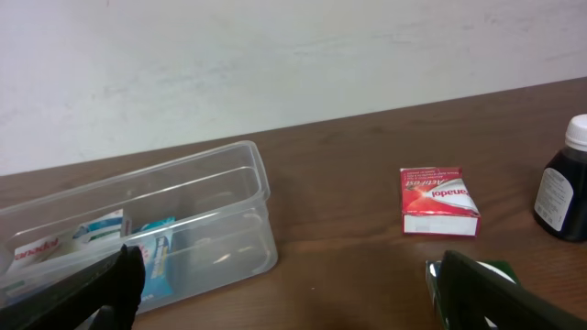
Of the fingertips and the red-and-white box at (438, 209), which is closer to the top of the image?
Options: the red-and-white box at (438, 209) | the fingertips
the red-and-white box at (438, 209)
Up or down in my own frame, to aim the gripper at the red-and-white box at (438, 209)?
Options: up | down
down
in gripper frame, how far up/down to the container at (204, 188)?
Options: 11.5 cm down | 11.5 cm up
11.5 cm down
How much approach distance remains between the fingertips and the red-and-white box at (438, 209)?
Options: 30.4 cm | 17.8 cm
17.8 cm
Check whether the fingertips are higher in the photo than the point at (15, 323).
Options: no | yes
yes
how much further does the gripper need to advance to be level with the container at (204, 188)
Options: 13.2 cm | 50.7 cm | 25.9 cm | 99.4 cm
25.9 cm
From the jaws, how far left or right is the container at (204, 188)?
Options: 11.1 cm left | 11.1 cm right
11.1 cm left
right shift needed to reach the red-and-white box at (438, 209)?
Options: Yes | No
Yes
